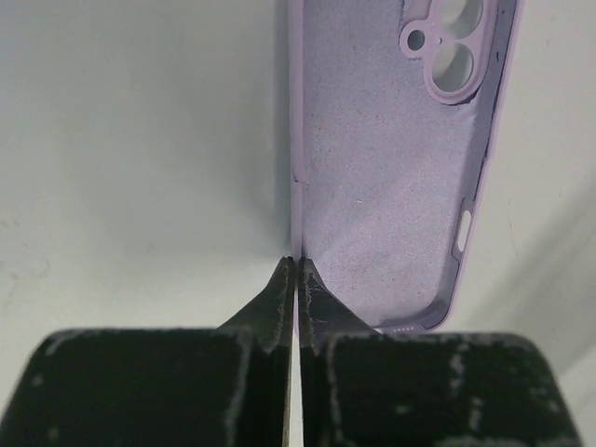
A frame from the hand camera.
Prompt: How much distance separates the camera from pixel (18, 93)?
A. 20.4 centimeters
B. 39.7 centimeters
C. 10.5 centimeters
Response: C

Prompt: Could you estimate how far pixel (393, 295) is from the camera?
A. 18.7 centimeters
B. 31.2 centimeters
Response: A

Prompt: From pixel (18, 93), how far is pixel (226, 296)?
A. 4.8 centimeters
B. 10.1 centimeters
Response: B

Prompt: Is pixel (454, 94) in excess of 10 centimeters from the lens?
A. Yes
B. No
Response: A

